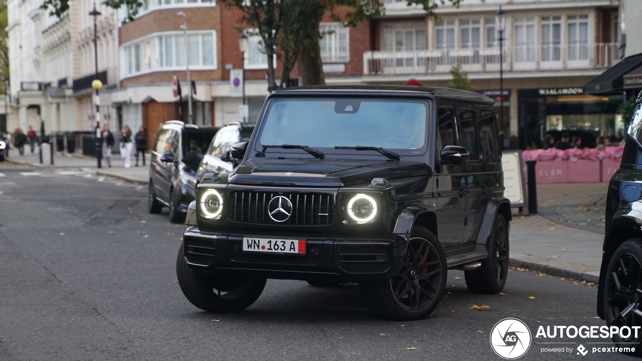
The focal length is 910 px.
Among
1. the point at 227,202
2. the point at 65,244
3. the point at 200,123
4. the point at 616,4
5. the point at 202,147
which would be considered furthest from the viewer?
the point at 200,123

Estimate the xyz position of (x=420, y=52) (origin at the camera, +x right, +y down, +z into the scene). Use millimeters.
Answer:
(4800, -6153, 43594)

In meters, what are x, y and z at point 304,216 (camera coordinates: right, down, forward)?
(-0.12, 0.26, 6.64)

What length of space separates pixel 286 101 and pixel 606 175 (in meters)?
17.0

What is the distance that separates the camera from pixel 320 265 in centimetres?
655

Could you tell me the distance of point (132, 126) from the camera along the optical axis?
171 ft

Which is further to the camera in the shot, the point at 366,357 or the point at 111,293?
the point at 111,293

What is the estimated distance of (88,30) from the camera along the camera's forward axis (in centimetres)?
6500

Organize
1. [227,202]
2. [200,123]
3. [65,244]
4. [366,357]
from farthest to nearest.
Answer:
1. [200,123]
2. [65,244]
3. [227,202]
4. [366,357]

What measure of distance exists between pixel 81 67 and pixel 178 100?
24.2 meters

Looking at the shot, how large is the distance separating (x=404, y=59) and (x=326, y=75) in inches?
161

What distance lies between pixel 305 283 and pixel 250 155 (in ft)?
6.66

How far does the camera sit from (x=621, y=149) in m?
23.3

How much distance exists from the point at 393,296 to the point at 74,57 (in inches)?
2585

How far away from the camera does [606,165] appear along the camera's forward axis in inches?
915

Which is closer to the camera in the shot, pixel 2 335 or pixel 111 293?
pixel 2 335

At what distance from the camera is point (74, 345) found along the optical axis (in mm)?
6145

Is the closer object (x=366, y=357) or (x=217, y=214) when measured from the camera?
(x=366, y=357)

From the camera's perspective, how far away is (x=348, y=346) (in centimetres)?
607

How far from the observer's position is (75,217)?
1659 cm

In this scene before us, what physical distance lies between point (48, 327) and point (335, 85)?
133 inches

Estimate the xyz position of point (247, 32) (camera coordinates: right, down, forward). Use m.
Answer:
(-1.99, -4.02, 24.66)

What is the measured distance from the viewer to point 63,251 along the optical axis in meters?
11.8
